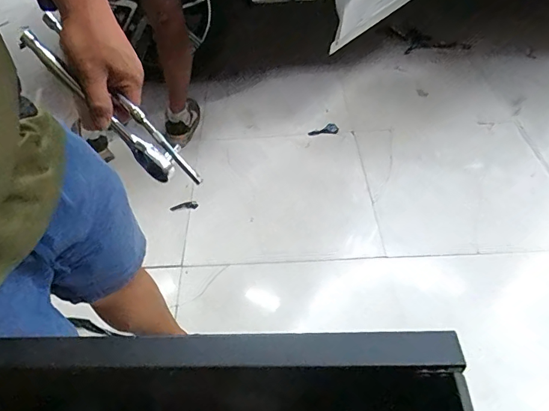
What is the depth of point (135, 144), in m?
0.435
